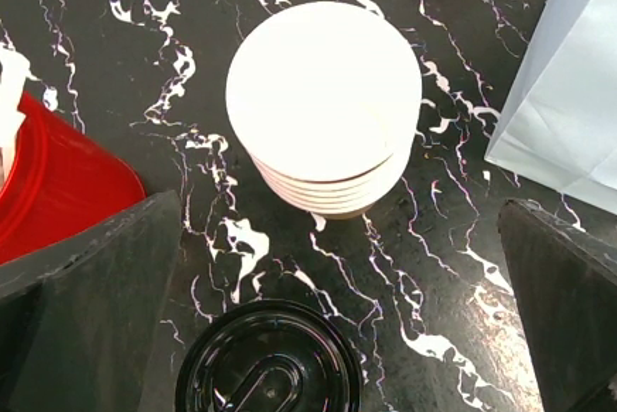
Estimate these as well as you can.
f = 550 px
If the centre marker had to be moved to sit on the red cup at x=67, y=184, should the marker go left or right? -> left
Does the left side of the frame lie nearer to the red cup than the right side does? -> yes
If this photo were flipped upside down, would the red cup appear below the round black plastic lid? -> yes
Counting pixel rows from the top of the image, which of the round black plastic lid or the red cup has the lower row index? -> the red cup
